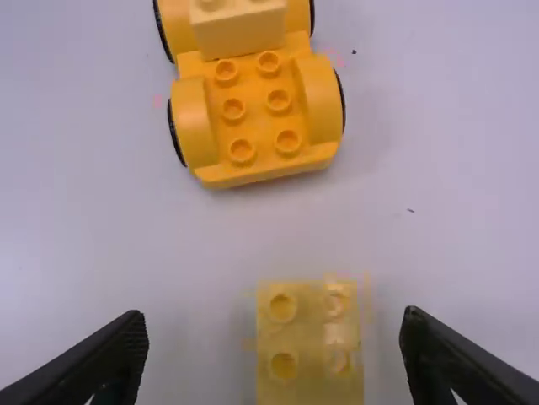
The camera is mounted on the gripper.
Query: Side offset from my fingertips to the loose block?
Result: 11 mm to the right
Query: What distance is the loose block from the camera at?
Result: 95 mm
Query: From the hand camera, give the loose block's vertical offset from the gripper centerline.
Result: 4 mm down
